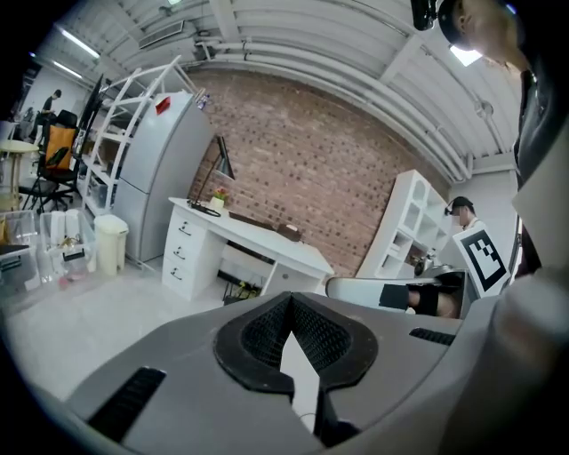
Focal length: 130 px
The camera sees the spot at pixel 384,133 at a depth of 1.211 m.
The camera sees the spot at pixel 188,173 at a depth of 1.093 m.
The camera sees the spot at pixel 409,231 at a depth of 1.033 m.
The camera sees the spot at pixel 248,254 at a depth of 1.228 m.
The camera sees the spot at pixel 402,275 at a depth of 1.109 m.
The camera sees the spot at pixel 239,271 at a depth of 1.323 m.
